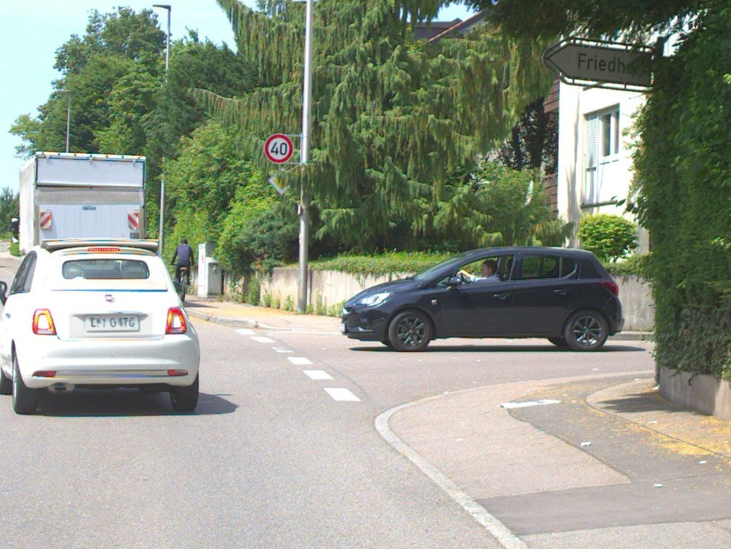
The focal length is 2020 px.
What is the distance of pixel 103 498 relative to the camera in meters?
11.9

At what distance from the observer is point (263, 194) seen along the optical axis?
2048 inches

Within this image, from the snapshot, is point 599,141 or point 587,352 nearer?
point 587,352

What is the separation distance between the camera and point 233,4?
46824 mm

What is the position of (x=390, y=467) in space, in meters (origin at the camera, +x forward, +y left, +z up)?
(13.80, -0.17, -1.30)

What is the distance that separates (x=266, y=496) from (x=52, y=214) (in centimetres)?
3460

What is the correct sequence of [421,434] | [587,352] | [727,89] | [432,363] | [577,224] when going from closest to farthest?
[727,89]
[421,434]
[432,363]
[587,352]
[577,224]

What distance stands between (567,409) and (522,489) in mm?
5216

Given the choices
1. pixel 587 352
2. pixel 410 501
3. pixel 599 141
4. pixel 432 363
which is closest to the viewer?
pixel 410 501

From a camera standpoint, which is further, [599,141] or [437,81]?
[599,141]

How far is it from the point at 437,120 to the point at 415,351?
13993mm

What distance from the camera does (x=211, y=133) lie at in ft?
186

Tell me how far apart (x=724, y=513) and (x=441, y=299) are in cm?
1778

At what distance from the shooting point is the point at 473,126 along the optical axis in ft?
137

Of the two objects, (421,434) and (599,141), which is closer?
(421,434)

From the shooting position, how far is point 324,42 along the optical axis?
1790 inches

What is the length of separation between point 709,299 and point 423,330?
12.8 metres

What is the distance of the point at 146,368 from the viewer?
17.1 metres

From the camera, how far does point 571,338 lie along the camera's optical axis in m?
30.2

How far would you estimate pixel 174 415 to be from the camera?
57.7ft

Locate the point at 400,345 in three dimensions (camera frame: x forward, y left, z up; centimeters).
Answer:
(3019, -53, -104)

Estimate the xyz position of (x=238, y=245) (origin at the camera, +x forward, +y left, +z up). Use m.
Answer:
(50.97, 3.20, 0.73)

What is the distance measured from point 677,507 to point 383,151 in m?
31.3
